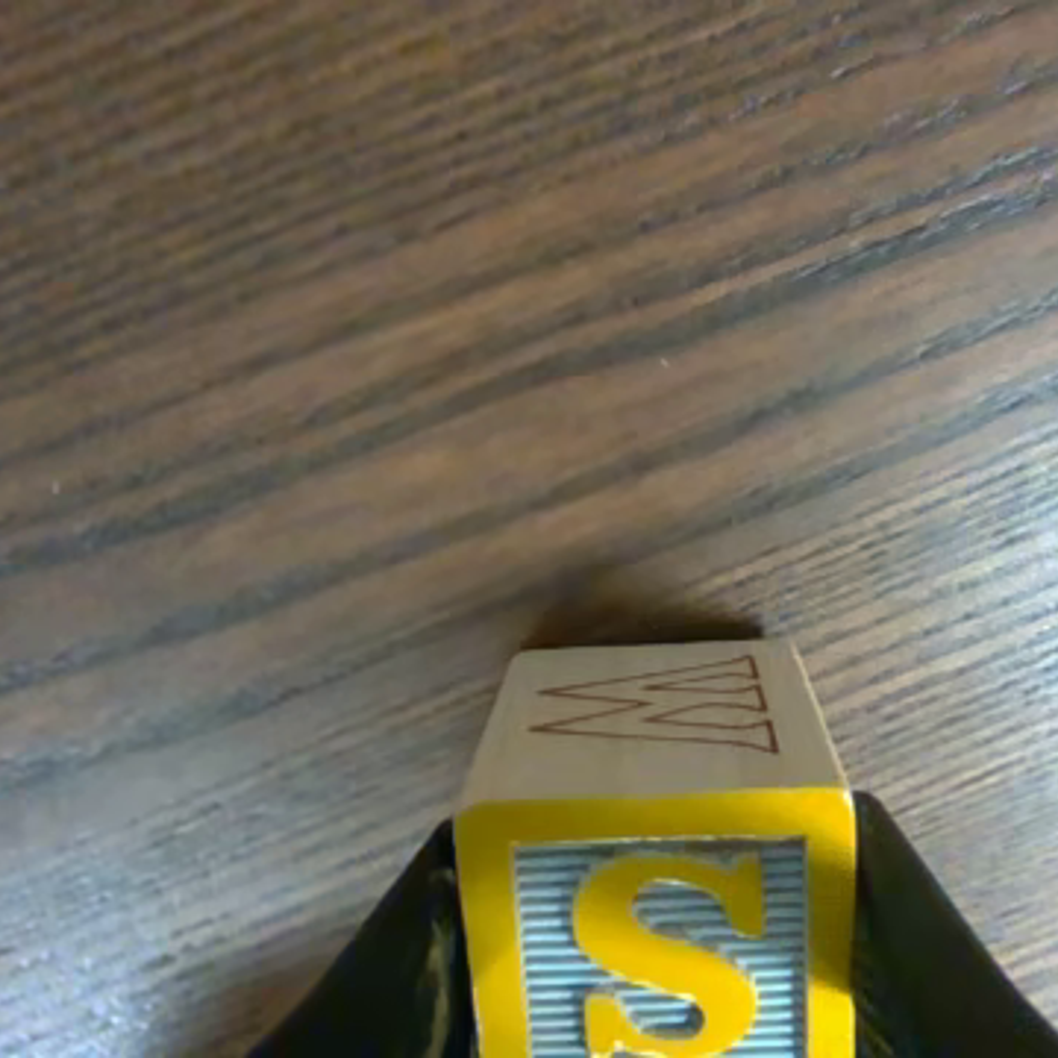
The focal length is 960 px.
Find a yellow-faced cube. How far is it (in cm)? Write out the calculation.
Pixel: (653, 821)
Edges: (456, 849), (853, 849)
Apparent size = 853 - 456 = 397 px
Physical size ~ 2.9 cm
Distance = focal length * physical size / apparent size = 960 * 2.9 / 397 = 7.0 cm
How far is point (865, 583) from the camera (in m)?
0.101
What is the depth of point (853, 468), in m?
0.098
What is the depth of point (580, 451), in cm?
9.6
